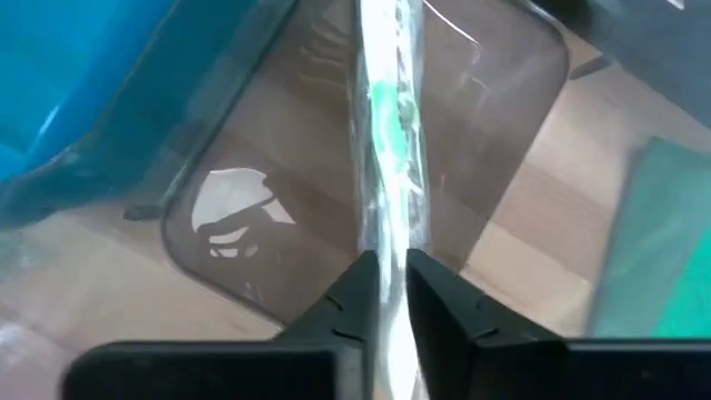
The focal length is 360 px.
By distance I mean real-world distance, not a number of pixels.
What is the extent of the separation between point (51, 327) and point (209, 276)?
6.2cm

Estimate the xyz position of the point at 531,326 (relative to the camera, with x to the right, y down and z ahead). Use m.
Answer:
(0.029, 0.022, 0.061)

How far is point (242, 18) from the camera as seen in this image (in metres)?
0.15

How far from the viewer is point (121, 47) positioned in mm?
141

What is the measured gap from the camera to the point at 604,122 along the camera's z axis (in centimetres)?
16.1

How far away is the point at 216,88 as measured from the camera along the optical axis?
0.476 feet

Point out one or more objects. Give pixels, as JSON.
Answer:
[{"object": "clear bin", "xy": [488, 100]}]

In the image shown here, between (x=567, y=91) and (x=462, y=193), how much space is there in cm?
6.7

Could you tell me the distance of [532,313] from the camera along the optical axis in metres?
0.16

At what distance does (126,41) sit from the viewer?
14.1 centimetres

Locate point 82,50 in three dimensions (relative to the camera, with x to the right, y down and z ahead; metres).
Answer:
(-0.110, -0.059, 0.139)

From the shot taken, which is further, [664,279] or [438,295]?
[664,279]

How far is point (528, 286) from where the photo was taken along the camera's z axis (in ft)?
0.52

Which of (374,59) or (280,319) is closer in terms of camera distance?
(374,59)

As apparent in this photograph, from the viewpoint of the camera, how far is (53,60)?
0.453 feet

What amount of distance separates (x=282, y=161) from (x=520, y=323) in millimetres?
112

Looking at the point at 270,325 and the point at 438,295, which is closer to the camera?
the point at 438,295
